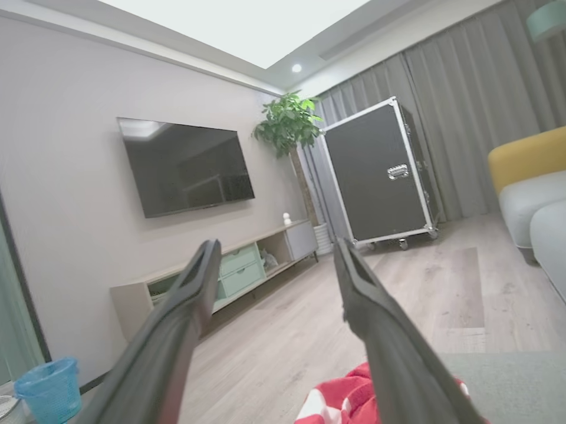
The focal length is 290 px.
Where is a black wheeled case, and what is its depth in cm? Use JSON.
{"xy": [377, 174], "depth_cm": 259.0}
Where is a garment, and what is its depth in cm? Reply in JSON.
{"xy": [336, 400], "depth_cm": 32.4}
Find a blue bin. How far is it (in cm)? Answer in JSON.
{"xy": [49, 391], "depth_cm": 126.6}
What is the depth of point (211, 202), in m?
2.452
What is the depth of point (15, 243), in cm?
146.9
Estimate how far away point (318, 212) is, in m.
3.901
